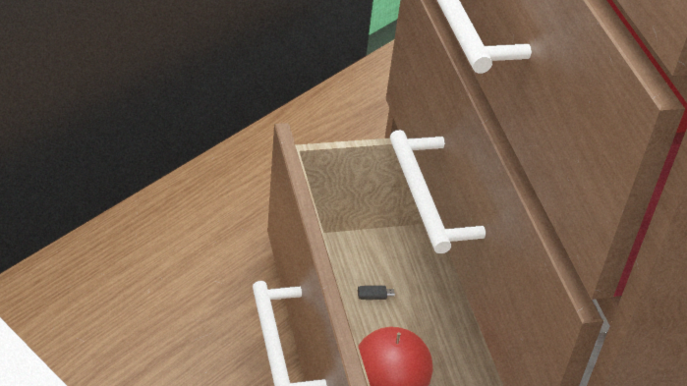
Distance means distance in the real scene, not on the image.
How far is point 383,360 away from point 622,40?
1.194 ft

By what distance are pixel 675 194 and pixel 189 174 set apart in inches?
24.56

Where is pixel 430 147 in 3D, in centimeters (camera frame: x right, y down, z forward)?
(6.1, -3.1, 76.0)

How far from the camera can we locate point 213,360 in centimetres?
87.4

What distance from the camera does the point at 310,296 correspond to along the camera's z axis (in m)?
0.800

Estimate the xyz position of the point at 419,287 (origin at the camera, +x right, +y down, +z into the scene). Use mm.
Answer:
(65, 80, 934)

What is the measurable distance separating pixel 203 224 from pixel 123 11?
0.680ft

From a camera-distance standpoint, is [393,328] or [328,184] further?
[328,184]

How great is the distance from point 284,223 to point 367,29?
521 millimetres

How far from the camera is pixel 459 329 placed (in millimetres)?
902

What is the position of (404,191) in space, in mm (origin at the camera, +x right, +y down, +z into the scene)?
(53, -2, 960)

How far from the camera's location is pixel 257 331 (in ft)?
2.958

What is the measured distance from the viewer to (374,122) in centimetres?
112.5

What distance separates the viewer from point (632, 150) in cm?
50.1

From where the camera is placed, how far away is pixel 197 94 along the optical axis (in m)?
1.145

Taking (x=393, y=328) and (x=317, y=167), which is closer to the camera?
(x=393, y=328)

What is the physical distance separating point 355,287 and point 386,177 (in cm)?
9.9

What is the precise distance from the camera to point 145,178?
1149mm

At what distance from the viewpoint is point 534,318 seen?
24.76 inches

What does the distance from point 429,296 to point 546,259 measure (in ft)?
1.079
